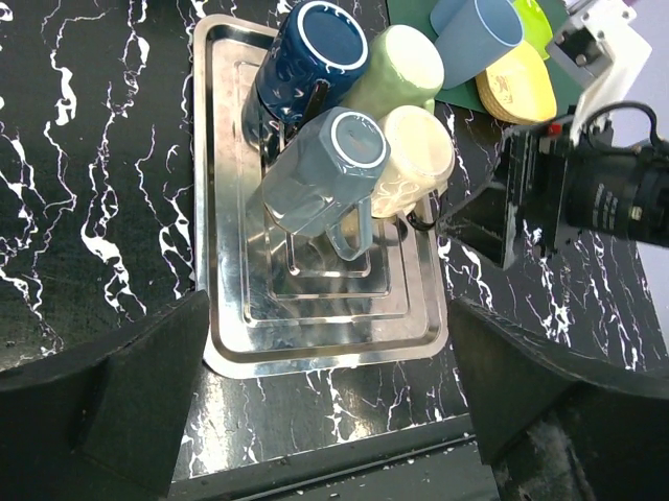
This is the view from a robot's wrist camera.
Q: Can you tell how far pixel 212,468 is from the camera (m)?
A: around 0.305 meters
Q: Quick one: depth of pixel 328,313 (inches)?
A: around 15.1 inches
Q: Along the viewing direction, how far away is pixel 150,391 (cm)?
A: around 10.0 centimeters
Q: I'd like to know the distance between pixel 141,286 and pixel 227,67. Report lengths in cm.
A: around 22.9 centimeters
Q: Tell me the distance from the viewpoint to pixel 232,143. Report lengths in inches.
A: around 14.9 inches
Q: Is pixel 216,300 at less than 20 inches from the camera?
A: yes
